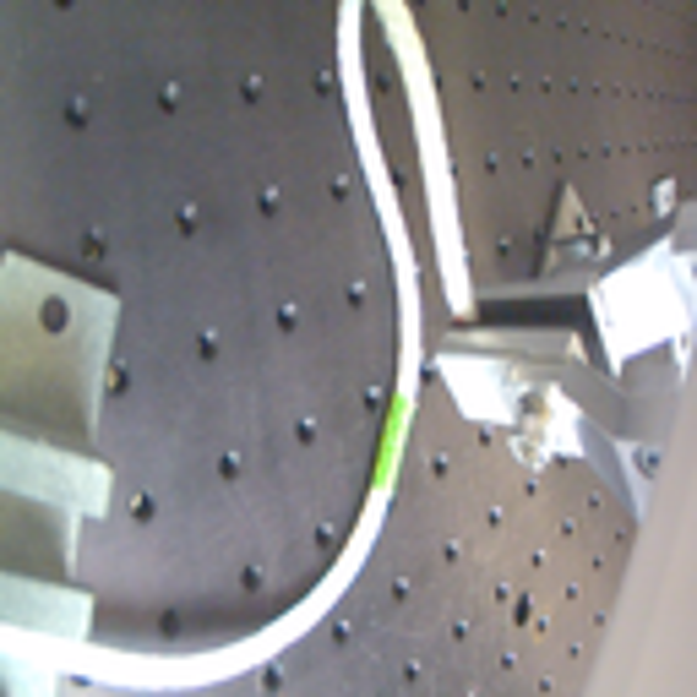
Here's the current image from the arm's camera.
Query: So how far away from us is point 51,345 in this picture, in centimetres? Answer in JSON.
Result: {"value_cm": 11.5}
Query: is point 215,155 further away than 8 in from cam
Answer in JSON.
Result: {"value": false}
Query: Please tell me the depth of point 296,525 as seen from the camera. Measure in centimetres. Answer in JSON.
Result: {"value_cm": 15.4}
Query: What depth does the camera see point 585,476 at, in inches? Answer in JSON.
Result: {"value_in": 9.5}
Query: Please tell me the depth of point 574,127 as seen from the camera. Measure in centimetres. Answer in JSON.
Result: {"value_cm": 24.3}
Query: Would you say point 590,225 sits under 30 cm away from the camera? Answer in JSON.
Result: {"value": true}
